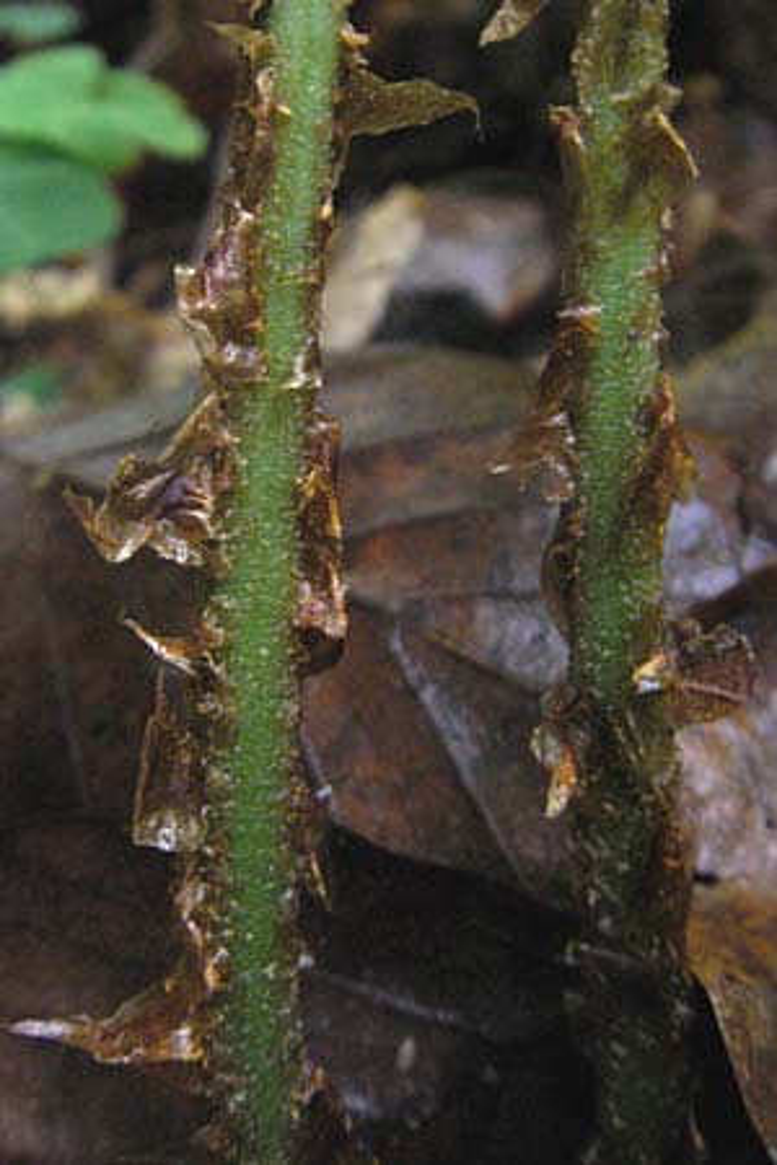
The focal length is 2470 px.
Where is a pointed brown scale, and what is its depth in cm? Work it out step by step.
Position in the image: (319, 550)
Endpoints: (319, 410), (319, 669)
Apparent span = 669 - 410 = 259 px
Actual span ≈ 1.5 cm
Depth = focal length * actual span / apparent span = 2470 * 1.5 / 259 = 14.3 cm
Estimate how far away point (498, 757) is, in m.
0.175
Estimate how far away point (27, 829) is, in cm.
17.6
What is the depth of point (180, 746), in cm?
14.5
